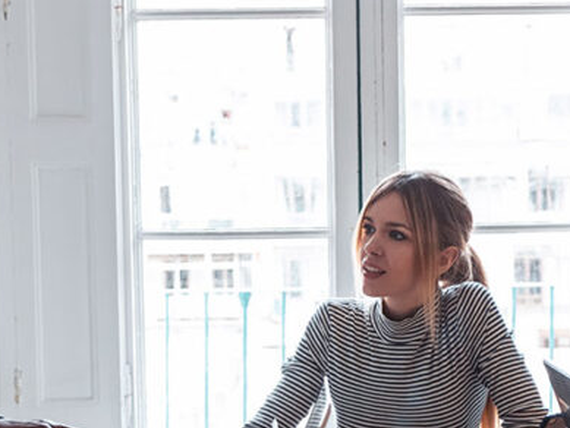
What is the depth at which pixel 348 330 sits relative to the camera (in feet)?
8.62

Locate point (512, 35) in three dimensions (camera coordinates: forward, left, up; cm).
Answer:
(346, -64, 50)

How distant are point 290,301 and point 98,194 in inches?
24.3

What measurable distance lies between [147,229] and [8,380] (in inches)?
22.0

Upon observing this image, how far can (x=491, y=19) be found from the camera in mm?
3452

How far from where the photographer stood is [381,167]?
11.2ft

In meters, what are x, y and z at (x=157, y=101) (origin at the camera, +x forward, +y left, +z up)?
(3.53, 0.35, 0.31)

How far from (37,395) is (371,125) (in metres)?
1.16

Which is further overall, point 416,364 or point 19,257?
point 19,257

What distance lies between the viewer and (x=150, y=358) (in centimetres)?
359

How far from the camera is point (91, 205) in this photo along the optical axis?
3.38 metres

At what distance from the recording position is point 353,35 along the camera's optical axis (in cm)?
342

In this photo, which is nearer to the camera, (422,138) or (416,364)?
(416,364)

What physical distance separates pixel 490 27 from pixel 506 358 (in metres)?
1.25

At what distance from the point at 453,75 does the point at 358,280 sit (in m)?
0.64

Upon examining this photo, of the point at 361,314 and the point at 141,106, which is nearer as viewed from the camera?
the point at 361,314

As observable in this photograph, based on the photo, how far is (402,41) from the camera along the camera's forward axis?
342 cm

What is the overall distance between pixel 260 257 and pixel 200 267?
0.18 metres

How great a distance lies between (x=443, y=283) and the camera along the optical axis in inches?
107

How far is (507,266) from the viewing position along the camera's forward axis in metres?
3.50

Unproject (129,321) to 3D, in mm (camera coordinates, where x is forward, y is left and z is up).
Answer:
(3479, 427, -298)
